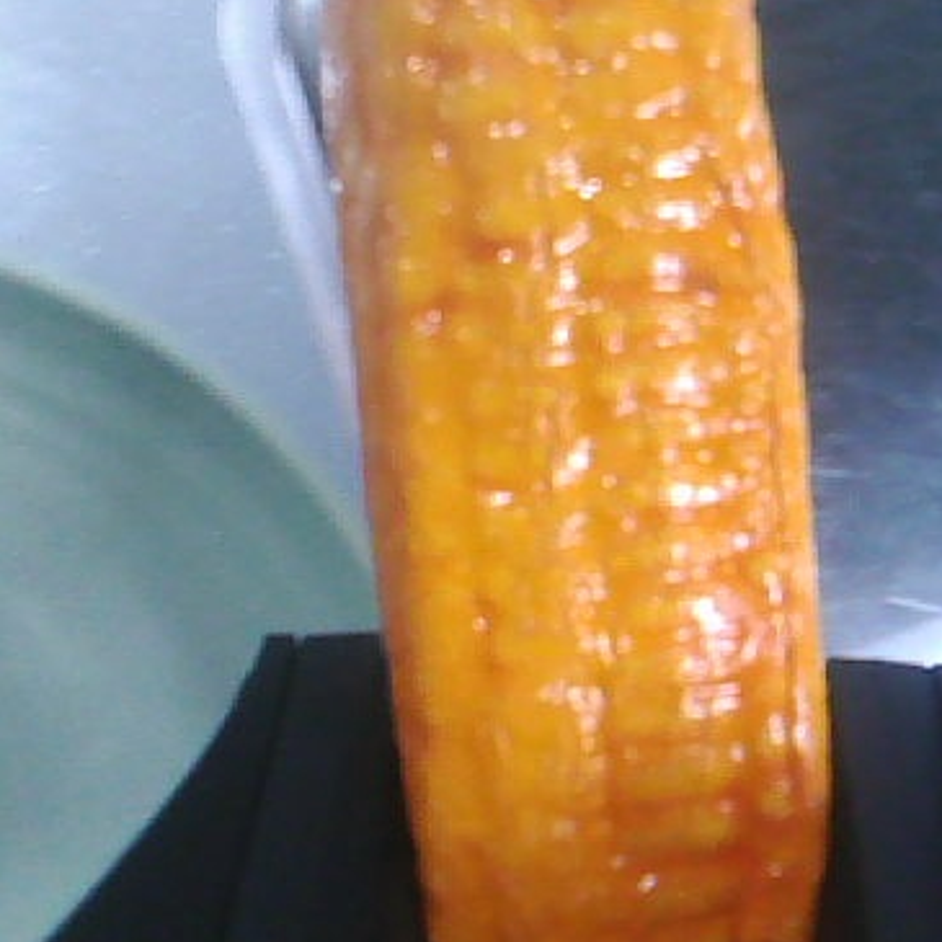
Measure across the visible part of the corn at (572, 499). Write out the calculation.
Real span ≈ 3.3 cm
Opposite edges: (374, 521), (808, 475)
Span in the image = √((808 - 374)² + (521 - 475)²) = 436 px
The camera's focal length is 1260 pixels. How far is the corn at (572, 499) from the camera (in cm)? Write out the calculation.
Depth = focal length · real span / span in the image = 1260 · 3.3 / 436 = 9.5 cm
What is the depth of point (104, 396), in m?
0.186
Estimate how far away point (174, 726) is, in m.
0.189
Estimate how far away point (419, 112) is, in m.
0.091
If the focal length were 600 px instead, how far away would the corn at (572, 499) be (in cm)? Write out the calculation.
Depth = focal length · real span / span in the image = 600 · 3.3 / 436 = 4.5 cm
